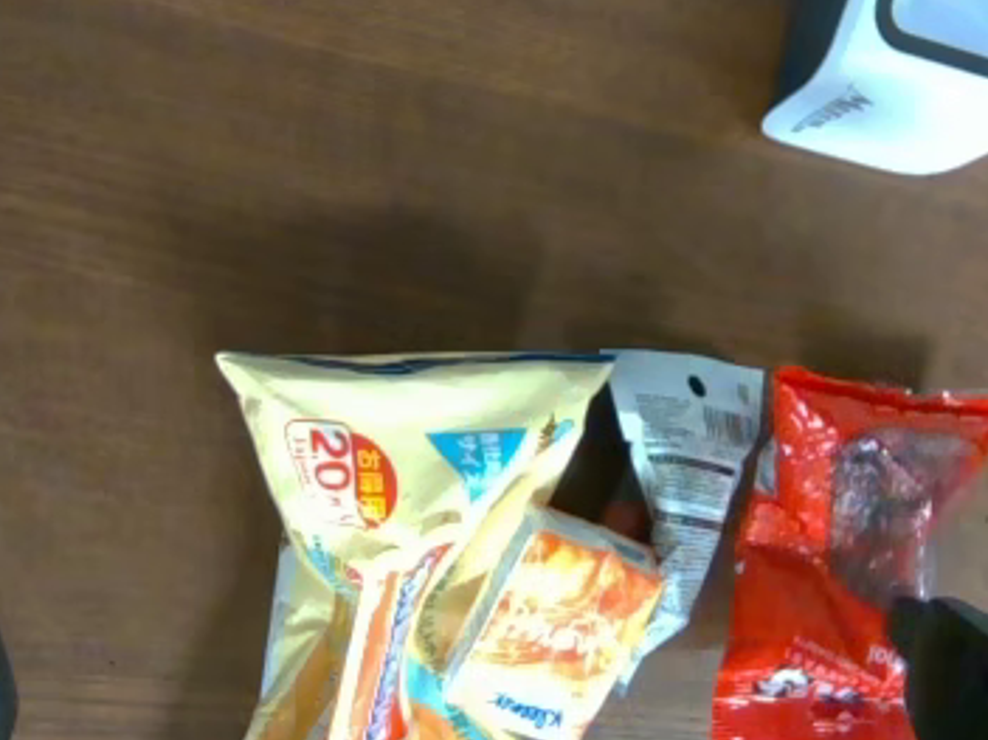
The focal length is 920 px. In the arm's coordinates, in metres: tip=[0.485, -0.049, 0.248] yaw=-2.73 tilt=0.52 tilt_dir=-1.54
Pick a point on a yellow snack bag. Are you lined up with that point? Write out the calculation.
Yellow snack bag: pixel (412, 445)
Spot straight below the gripper: (334, 459)
Error right in the image ≈ 0.024 m
Error up in the image ≈ 0.004 m
Image right, in the arm's axes = (cos(yaw), sin(yaw)) = (cos(-2.73), sin(-2.73)) = (-0.916, -0.400)
Image up, in the arm's axes = (-sin(yaw), cos(yaw)) = (0.400, -0.916)
Move = error right × image right + error up × image up = 0.024 × (-0.916, -0.400) + 0.004 × (0.400, -0.916) = (-0.020, -0.013) m
Goal = tip + move = (0.485, -0.049) + (-0.020, -0.013) = (0.465, -0.062) m
Distance to move = √((-0.020)² + (-0.013)²) = 0.024 m
Lined up (within 0.02 m)? 0.024 ≥ 0.02, so no
